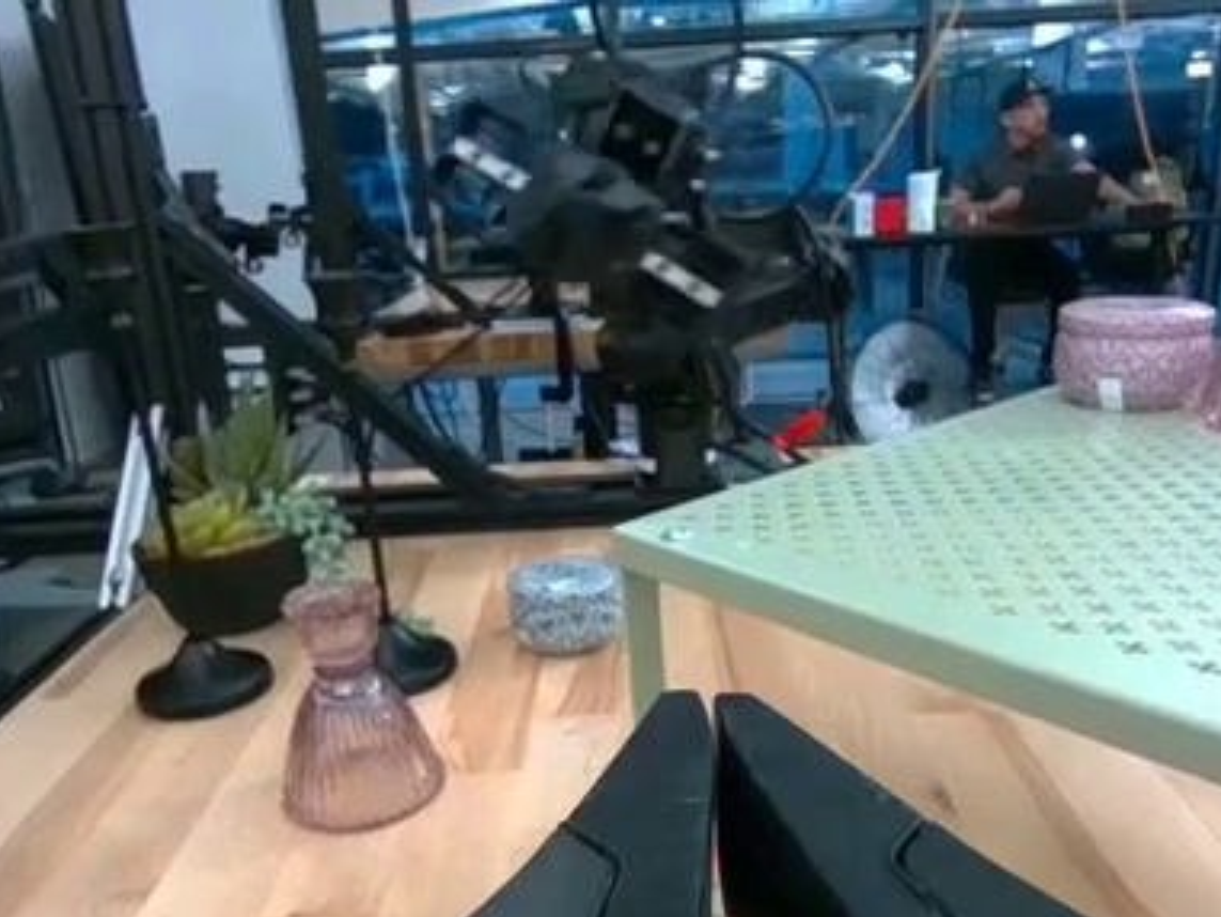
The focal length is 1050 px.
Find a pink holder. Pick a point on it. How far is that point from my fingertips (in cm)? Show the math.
Where the fingertips would meet: pixel (734, 758), depth: about 10.9 cm
Pink holder: pixel (1136, 347), depth: about 42.2 cm
Ahead = object depth - fingertip depth = 42.2 - 10.9 = 31.3 cm
Right of the fingertips: about 19.3 cm
Down from the fingertips: about -11.2 cm
Total distance = sqrt(ahead^2 + right^2 + down^2) = sqrt(31.3^2 + 19.3^2 + (-11.2)^2) = 38.4 cm
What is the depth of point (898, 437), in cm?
41.7
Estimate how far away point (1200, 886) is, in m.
0.361
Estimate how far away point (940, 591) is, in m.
0.271
